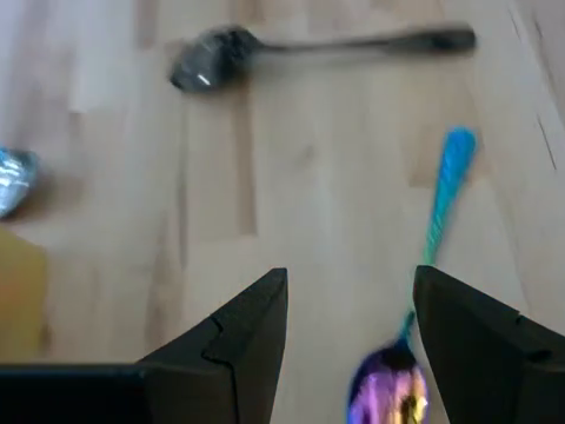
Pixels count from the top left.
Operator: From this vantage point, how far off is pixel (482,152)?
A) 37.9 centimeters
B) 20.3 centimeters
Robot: B
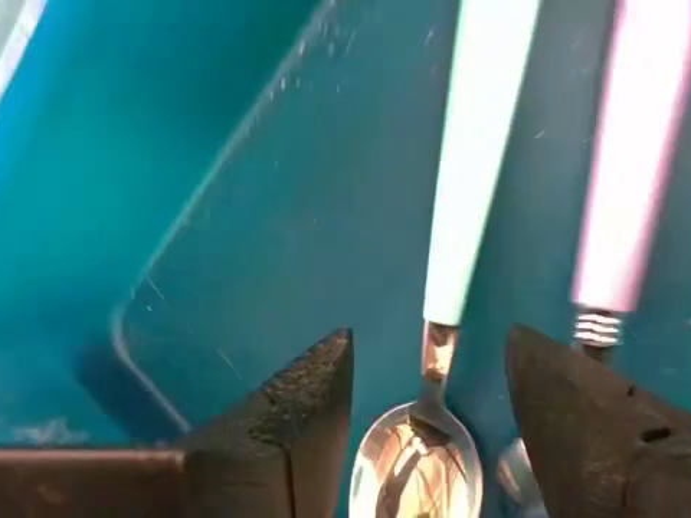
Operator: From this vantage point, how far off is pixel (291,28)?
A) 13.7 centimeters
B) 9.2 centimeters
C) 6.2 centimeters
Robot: A
